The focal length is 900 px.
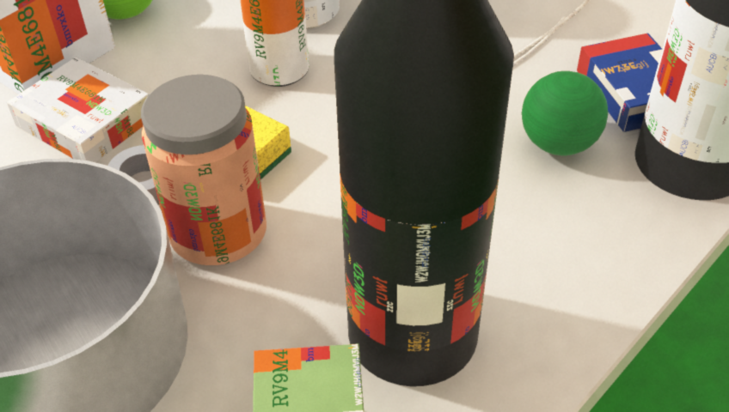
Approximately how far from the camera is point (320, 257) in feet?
2.143

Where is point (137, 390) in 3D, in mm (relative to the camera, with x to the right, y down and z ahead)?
(-138, 112, 544)

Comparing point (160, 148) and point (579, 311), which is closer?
point (160, 148)

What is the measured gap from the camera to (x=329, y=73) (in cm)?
80.1

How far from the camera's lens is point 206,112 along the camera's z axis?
1.887 feet

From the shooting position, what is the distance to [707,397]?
1.286 metres

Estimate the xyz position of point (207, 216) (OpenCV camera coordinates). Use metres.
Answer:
(-0.106, 0.007, 0.605)

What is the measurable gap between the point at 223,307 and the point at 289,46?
0.248 metres

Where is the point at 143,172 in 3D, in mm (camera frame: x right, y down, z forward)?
(-177, -27, 718)

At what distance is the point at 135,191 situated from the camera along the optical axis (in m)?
0.579

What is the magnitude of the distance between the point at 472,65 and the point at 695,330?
1.093 metres

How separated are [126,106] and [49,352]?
8.94 inches

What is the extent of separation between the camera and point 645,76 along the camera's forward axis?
2.450 feet

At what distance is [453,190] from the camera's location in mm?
449

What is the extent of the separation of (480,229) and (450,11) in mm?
139

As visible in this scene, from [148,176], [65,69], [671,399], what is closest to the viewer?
[148,176]

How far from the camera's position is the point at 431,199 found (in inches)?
17.74

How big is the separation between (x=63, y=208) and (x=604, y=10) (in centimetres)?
53.6

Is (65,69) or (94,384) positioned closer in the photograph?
(94,384)

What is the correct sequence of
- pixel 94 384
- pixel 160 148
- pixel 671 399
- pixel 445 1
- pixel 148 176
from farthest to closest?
1. pixel 671 399
2. pixel 148 176
3. pixel 160 148
4. pixel 94 384
5. pixel 445 1

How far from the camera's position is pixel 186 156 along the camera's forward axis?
57.0 cm

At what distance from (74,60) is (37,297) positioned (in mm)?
243

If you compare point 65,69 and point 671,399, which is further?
point 671,399
